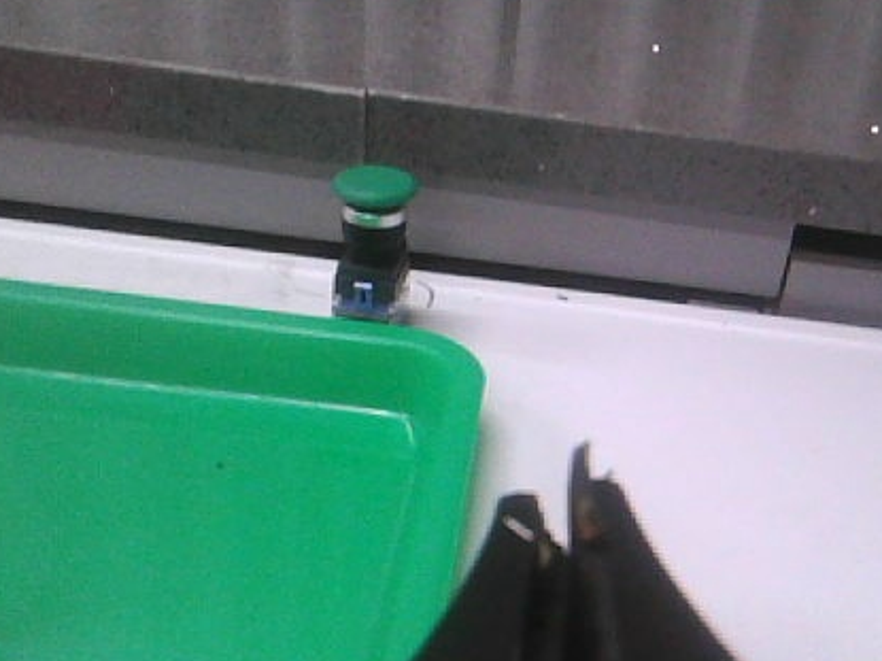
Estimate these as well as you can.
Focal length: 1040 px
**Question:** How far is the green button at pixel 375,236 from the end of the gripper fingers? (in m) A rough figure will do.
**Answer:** 0.36

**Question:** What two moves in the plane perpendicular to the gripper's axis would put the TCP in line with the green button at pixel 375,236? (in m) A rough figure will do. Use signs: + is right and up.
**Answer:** (-0.08, -0.07)

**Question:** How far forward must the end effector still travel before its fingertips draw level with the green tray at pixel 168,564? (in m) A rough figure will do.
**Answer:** 0.19

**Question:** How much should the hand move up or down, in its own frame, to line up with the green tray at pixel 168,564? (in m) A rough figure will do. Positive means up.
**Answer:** -0.14

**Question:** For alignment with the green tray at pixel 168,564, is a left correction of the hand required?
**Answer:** Yes.

